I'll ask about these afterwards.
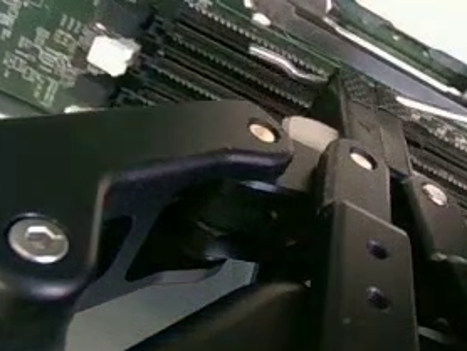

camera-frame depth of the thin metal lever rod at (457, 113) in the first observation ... 17cm
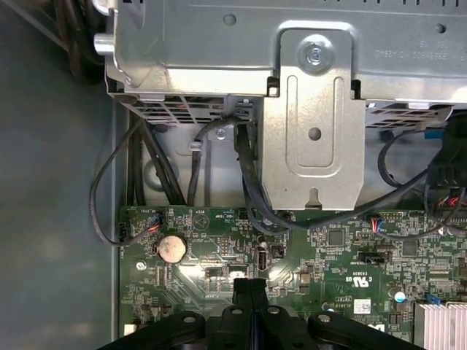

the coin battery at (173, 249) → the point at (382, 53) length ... 17cm
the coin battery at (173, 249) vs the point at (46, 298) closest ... The point at (46, 298)
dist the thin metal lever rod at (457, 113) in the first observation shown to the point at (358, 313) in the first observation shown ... 10cm
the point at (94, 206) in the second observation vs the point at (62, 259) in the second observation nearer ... The point at (62, 259) in the second observation
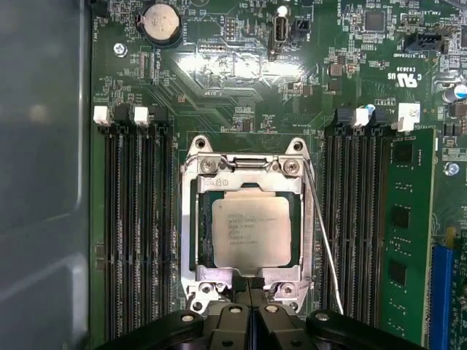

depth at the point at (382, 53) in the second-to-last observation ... 13cm
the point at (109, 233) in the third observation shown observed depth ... 16cm
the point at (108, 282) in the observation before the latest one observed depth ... 20cm
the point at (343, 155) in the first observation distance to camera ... 11cm
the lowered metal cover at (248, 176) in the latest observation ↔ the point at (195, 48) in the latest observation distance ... 8cm
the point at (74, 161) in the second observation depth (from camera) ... 15cm
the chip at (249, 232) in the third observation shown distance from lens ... 16cm
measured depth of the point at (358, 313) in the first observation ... 8cm
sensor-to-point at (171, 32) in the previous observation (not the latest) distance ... 13cm
